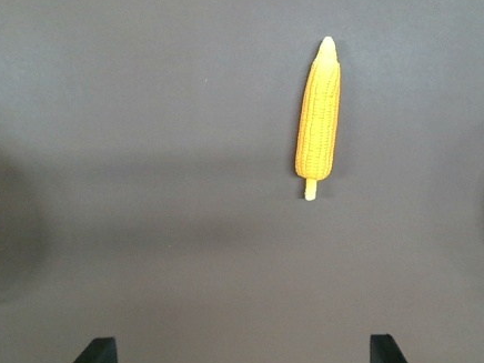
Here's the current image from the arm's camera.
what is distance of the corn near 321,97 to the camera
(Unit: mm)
545 mm.
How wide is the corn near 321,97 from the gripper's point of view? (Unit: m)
0.046 m.
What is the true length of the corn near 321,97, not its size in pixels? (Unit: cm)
21.6 cm.
